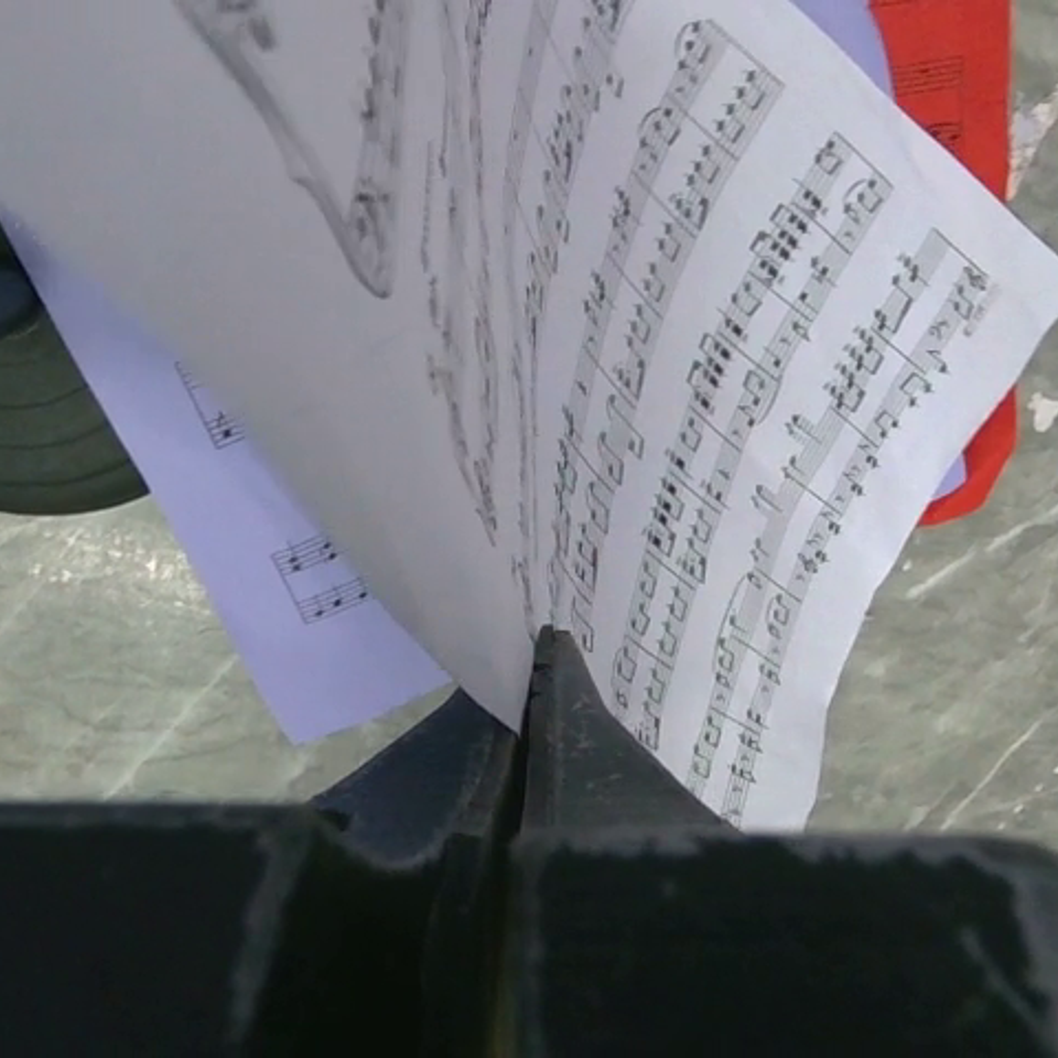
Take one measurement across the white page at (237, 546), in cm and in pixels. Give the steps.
Real size ~ 13.0 cm
Opposite edges: (48, 314), (375, 716)
Size in the image = sqrt((375 - 48)**2 + (716 - 314)**2) = 518 px
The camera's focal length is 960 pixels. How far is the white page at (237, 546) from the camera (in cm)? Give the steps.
Distance = focal length * real size / size in the image = 960 * 13.0 / 518 = 24.1 cm
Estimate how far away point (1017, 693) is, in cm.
32.5
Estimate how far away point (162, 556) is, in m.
0.252
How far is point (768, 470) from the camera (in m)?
0.265
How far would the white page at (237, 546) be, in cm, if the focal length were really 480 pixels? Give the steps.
Distance = focal length * real size / size in the image = 480 * 13.0 / 518 = 12.0 cm
